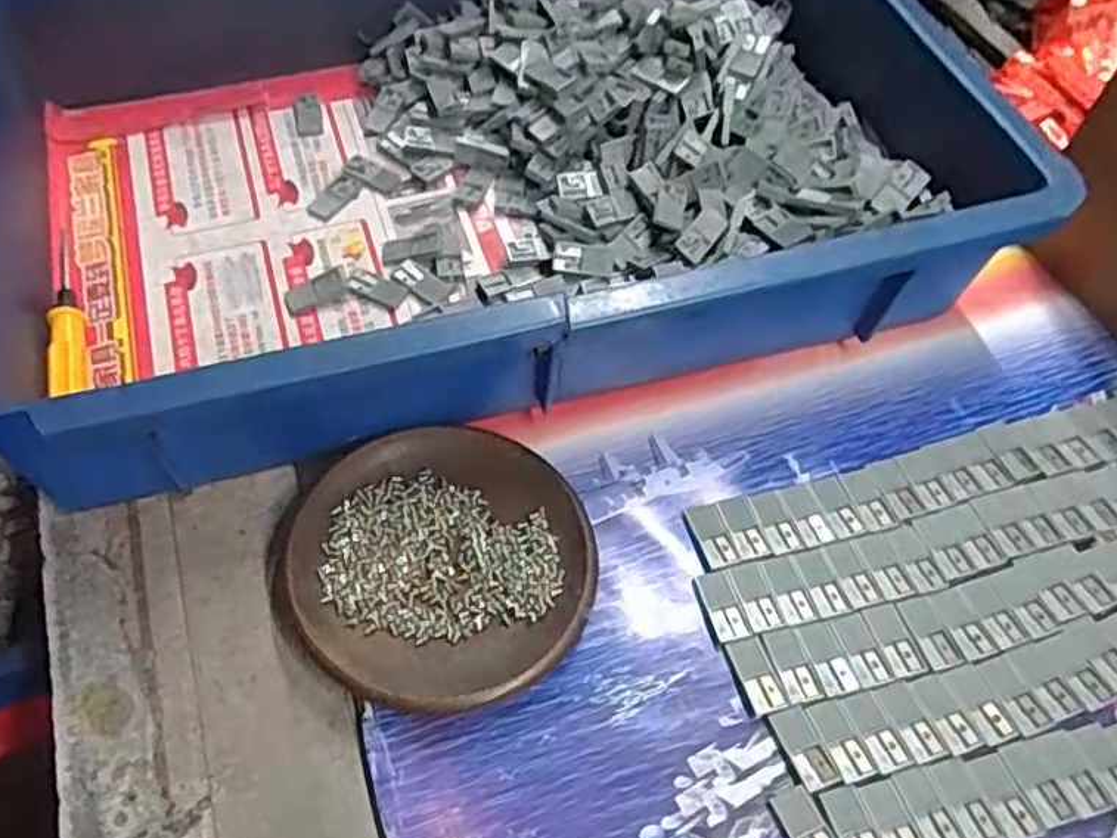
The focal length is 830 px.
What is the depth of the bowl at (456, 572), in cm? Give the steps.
Edge pixels: (273, 572), (598, 570)
Physical size: about 12.3 cm
Apparent size = sqrt((598 - 273)^2 + (572 - 570)^2) = 325 px
Depth = focal length * physical size / apparent size = 830 * 12.3 / 325 = 31.4 cm
